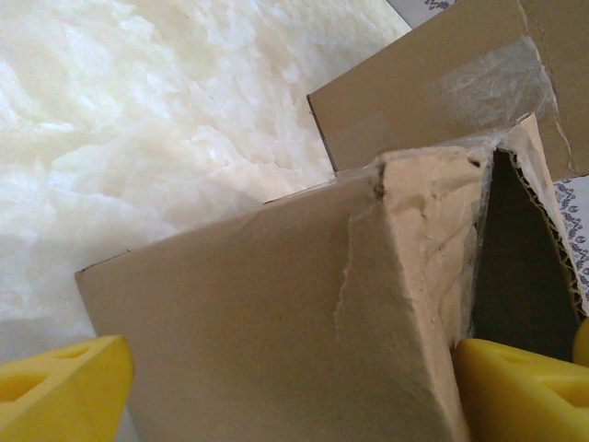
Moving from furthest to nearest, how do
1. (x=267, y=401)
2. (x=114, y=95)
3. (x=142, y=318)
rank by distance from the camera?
1. (x=114, y=95)
2. (x=142, y=318)
3. (x=267, y=401)

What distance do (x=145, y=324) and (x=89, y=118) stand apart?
0.12m

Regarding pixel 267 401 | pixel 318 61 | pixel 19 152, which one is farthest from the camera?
pixel 318 61

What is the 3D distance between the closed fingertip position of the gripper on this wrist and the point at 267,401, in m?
0.02

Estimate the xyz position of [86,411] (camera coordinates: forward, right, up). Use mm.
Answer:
(76, -43, -39)

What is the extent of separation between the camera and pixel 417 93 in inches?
10.10

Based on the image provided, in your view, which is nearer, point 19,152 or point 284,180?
point 19,152

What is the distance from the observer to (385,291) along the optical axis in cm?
7.1

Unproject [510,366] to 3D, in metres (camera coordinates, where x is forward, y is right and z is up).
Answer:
(0.075, 0.046, -0.030)

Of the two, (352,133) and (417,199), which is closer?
(417,199)

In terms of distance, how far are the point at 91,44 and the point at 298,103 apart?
0.16 metres

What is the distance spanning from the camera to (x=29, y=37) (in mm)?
173

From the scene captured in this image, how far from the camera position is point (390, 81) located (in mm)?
267

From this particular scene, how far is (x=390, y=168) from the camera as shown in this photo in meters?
0.07

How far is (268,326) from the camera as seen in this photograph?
0.309 ft

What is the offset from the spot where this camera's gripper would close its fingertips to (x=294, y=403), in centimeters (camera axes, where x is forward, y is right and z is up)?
(0.1, 0.1, -1.3)

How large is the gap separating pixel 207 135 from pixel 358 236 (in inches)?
7.33

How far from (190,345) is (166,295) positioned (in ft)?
0.06

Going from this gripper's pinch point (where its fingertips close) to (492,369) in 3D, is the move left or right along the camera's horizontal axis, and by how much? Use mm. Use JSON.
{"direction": "right", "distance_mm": 43}

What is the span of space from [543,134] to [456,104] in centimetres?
5.5

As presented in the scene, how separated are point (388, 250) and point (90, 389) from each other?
0.227 ft

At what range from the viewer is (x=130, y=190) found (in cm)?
19.2

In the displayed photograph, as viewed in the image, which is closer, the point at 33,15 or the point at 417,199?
the point at 417,199

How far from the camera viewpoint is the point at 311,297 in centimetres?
8.3

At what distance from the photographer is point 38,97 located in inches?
6.69

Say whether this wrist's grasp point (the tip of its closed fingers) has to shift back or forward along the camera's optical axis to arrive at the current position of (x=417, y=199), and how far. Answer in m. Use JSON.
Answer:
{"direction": "back", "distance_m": 0.022}

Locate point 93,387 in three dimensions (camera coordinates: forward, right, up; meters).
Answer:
(0.078, -0.043, -0.036)
